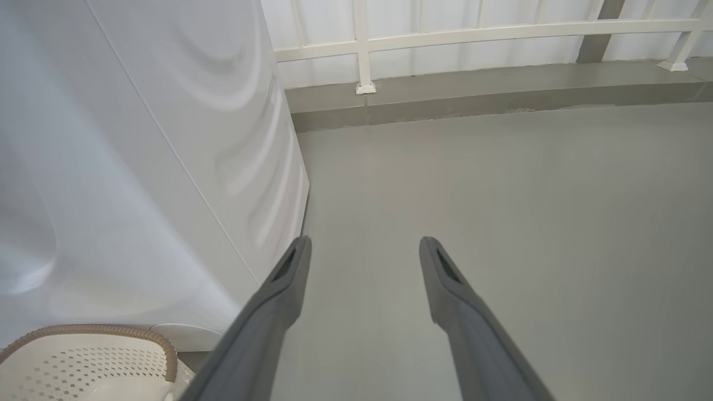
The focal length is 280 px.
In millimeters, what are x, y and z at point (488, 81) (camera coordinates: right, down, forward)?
(469, -424, 958)

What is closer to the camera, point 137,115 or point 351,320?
point 137,115

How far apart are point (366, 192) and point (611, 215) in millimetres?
528

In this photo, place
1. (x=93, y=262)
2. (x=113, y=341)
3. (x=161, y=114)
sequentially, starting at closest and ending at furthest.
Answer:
(x=161, y=114) → (x=93, y=262) → (x=113, y=341)

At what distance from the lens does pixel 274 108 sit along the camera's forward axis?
1.622 feet

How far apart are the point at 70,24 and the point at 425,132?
836mm

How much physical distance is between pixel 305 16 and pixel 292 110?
30.5 cm

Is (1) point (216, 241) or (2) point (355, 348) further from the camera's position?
(2) point (355, 348)

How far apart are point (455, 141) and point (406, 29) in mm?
442

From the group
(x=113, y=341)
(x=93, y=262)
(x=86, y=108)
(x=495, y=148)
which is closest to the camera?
(x=86, y=108)

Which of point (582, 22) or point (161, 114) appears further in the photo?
point (582, 22)

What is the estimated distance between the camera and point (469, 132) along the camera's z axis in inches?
33.46

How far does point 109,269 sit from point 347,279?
356mm

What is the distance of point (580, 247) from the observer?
51.2 centimetres

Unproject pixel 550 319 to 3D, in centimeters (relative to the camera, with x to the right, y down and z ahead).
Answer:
(30.8, 18.8, 42.5)

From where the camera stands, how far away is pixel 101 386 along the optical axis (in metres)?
0.420

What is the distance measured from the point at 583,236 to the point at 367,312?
1.475 ft

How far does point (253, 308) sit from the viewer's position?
71mm

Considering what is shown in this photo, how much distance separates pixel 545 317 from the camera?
42.9 centimetres

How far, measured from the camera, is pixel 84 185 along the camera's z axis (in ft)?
0.622

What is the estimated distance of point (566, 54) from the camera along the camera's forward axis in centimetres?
101.3

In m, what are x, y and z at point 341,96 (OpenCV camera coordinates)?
(-0.053, -0.375, 0.979)

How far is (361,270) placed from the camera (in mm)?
535
